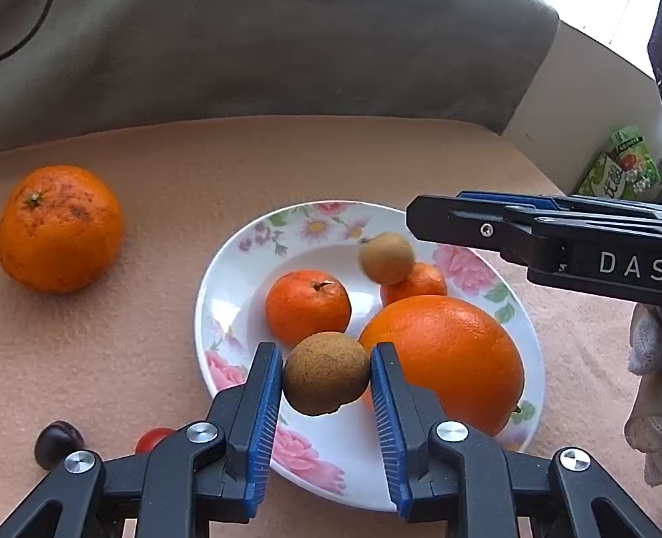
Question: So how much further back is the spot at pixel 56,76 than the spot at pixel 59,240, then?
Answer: 4.3 centimeters

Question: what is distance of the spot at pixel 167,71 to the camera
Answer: 24.9 centimeters

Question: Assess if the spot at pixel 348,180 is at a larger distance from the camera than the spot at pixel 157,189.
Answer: yep

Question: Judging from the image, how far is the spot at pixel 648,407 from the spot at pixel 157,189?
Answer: 29.7 centimeters

